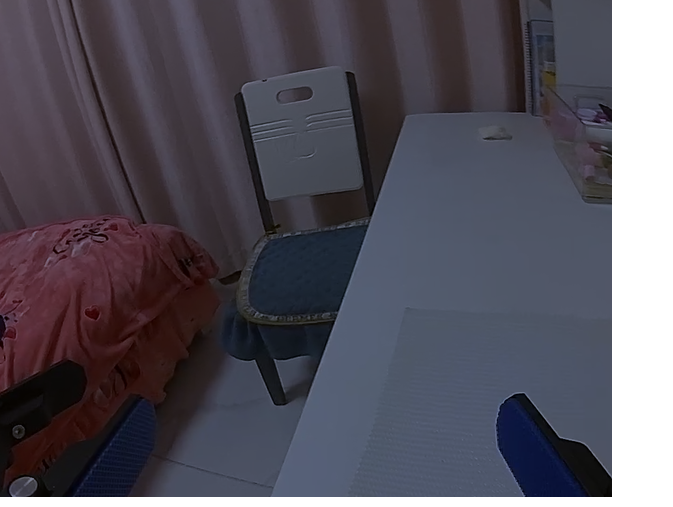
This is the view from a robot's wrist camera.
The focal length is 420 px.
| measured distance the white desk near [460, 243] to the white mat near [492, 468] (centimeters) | 35.6 |
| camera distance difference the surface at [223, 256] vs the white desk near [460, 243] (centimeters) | 127.3 |
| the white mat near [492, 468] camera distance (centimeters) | 29.8 |
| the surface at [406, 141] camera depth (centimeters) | 99.6 |
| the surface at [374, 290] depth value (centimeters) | 54.0 |
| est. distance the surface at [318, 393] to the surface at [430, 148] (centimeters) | 69.3 |
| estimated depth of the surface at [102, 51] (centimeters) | 137.5 |
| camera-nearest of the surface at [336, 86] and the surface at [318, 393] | surface at [318, 393] |
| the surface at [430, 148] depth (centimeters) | 92.6 |
